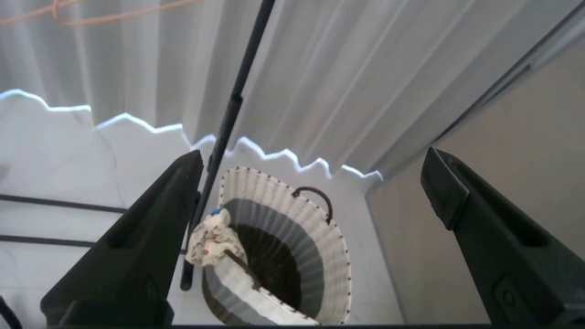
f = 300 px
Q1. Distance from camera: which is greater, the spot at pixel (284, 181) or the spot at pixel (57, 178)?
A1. The spot at pixel (284, 181).

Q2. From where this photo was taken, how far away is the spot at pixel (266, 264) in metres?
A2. 1.16 meters.

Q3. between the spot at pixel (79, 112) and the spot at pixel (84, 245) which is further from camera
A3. The spot at pixel (79, 112).

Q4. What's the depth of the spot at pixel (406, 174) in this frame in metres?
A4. 1.51 meters.

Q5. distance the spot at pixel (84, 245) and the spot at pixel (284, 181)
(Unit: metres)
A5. 0.90 meters.

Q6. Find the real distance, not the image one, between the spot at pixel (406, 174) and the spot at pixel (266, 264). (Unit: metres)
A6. 0.84 meters.

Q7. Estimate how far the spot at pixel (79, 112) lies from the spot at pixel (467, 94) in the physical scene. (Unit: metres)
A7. 1.76 meters.

